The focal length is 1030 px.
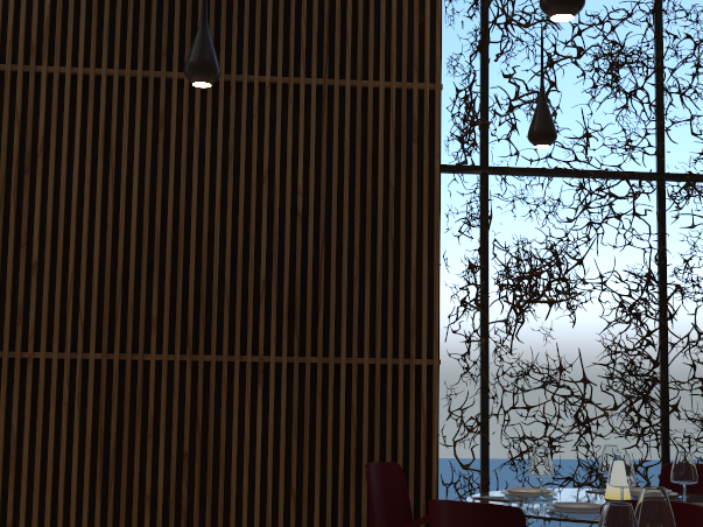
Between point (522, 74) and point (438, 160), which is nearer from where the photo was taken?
point (438, 160)

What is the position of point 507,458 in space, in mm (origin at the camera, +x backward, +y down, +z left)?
(-7435, 1412, -1130)

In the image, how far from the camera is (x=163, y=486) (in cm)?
680

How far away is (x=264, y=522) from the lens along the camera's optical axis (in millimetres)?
6826

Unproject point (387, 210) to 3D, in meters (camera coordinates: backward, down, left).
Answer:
(-7.14, -0.37, -0.25)

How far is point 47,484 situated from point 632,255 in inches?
175

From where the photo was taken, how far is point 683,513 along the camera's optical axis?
4459 millimetres

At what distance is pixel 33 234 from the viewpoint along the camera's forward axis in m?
6.91

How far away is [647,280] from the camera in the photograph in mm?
7157

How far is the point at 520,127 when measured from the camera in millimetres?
7733

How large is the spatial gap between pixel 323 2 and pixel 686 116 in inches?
114

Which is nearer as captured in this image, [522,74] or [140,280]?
[140,280]

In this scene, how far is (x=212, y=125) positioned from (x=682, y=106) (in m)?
3.57

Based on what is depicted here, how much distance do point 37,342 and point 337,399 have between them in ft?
6.61

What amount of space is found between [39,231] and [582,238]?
387 cm

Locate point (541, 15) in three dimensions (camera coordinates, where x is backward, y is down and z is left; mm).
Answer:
(-7845, -1879, -1443)

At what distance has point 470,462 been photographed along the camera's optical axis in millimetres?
7409

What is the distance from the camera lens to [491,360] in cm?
751

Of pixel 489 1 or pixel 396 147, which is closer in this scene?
pixel 396 147

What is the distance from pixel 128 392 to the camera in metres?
6.80

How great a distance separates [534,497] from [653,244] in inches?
105
